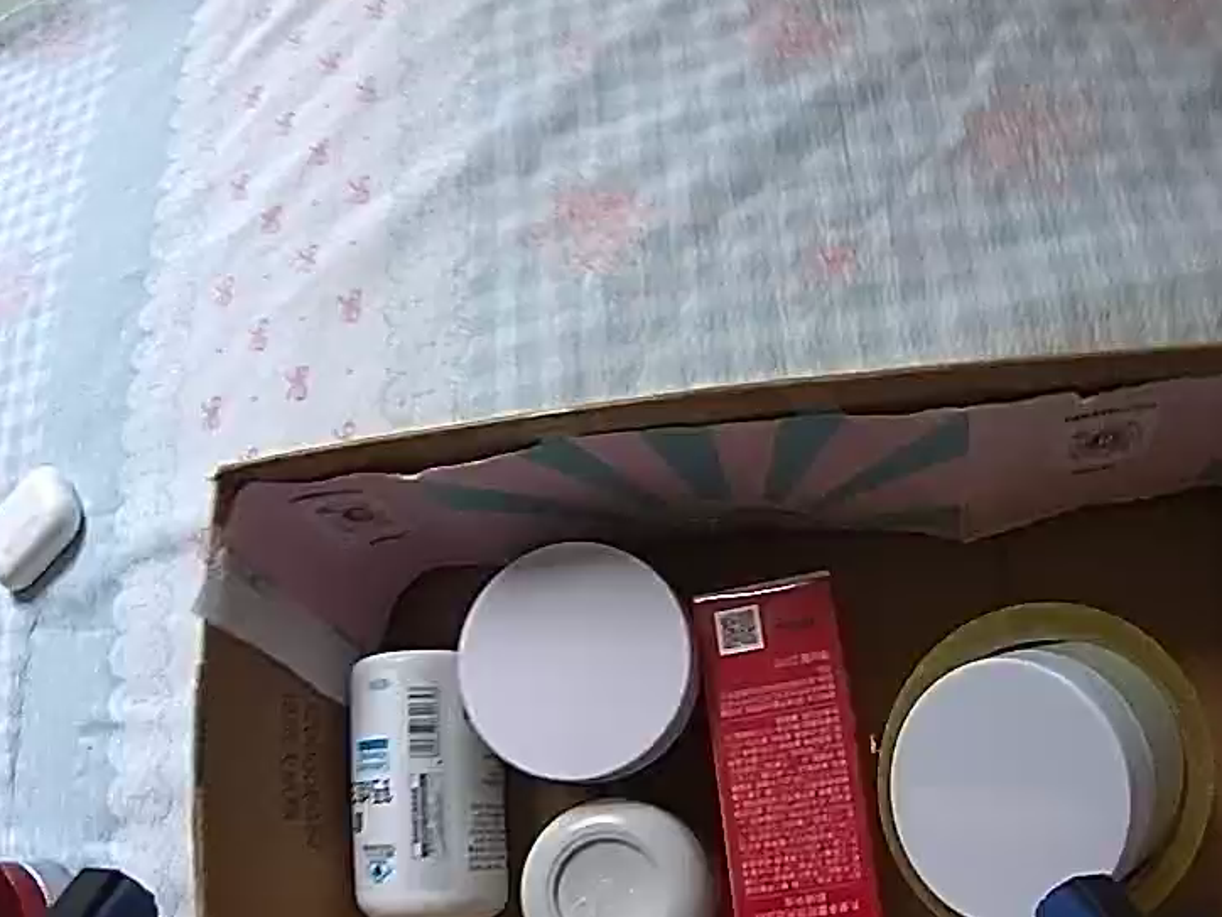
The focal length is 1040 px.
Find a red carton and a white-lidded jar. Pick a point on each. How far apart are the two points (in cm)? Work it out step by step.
Red carton: at (787, 759), depth ≈ 28.4 cm
White-lidded jar: at (431, 841), depth ≈ 30.6 cm
Gap in the image plane ≈ 10.7 cm
Depth gap = 30.6 - 28.4 = 2.2 cm
Distance = √(gap in the image plane² + depth gap²) = √(10.7² + 2.2²) = 10.9 cm
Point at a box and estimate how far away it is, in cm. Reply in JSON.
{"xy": [1180, 492], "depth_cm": 28.8}
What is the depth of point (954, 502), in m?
0.286
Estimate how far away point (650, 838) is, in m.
0.285
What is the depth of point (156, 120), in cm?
50.1
